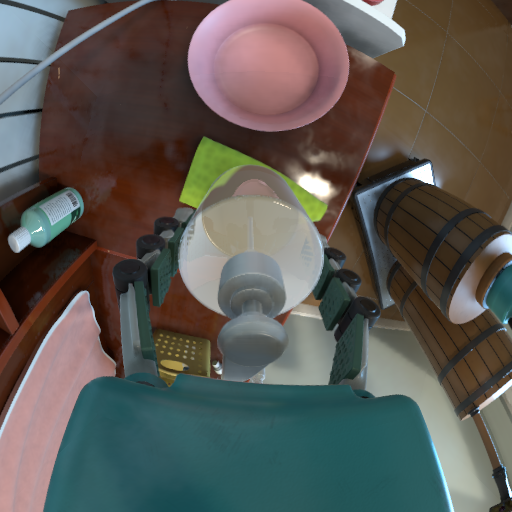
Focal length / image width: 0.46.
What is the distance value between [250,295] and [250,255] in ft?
0.064

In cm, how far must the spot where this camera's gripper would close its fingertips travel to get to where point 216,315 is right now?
37.1

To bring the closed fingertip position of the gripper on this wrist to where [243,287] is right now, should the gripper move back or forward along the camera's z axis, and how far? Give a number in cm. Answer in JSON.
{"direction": "back", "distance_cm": 5.1}

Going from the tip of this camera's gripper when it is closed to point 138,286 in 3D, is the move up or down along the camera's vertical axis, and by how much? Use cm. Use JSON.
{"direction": "down", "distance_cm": 1.9}

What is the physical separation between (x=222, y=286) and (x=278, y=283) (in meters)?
0.024

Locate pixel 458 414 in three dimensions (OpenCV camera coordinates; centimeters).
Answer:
(78.0, 61.0, 51.1)

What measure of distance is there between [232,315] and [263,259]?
30 millimetres

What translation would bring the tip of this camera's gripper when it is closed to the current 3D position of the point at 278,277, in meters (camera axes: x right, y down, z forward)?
(0.013, 0.017, -0.047)

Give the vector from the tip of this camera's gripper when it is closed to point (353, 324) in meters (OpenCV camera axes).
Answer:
(0.045, 0.036, -0.058)

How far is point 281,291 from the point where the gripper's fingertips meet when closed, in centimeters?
5.6

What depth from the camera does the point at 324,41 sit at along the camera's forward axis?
0.174 meters

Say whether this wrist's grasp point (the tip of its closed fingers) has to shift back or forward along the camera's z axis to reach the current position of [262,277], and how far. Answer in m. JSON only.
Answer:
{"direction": "back", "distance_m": 0.053}

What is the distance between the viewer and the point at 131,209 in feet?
1.005

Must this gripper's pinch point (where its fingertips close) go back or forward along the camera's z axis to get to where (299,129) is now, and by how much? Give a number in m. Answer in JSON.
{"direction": "forward", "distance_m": 0.110}

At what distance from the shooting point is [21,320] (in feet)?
0.533

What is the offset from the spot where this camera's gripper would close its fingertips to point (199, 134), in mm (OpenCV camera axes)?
(-67, -144, 110)

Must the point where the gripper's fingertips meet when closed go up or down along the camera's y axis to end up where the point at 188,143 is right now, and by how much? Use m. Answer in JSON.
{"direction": "up", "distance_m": 0.134}

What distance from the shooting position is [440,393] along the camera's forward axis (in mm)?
1043

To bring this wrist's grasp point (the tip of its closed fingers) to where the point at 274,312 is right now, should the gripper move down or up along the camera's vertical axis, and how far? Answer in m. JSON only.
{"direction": "down", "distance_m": 0.034}

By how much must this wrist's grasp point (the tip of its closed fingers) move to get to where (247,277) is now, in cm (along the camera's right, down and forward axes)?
(0.0, 1.6, -5.3)
